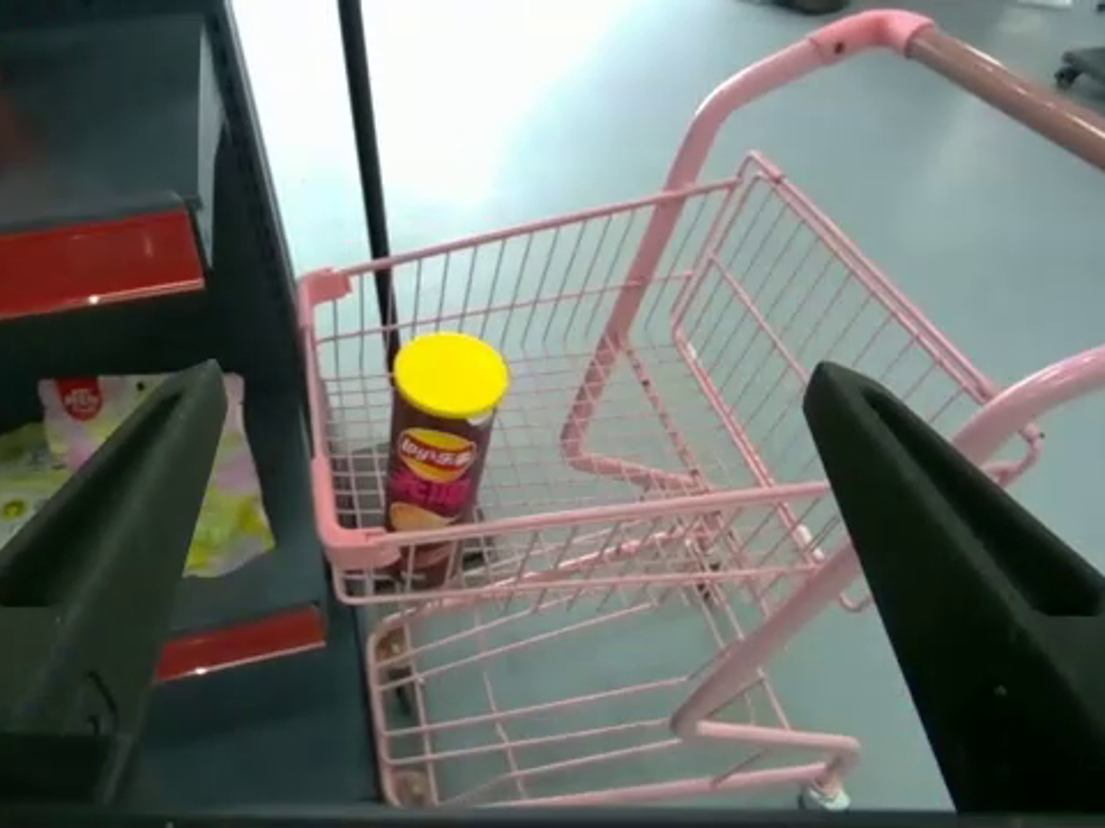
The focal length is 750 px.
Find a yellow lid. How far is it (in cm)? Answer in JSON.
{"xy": [447, 364], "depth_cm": 45.8}
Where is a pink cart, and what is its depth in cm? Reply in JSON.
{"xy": [572, 691], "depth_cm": 110.8}
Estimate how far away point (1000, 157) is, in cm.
228.9
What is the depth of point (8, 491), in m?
0.751
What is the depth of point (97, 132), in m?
0.435
